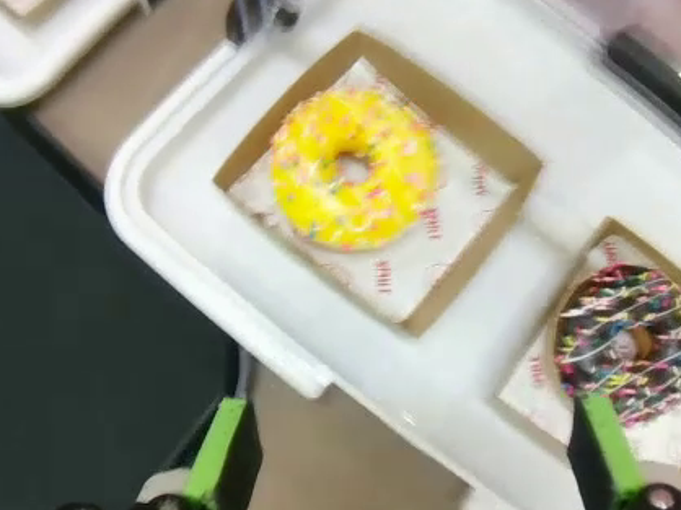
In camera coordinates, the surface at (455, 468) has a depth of 295 mm.
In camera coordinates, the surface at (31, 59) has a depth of 355 mm.
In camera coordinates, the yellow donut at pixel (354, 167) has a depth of 334 mm.
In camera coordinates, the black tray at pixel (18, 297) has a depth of 333 mm.
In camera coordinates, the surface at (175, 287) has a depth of 313 mm.
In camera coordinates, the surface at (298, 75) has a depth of 360 mm.
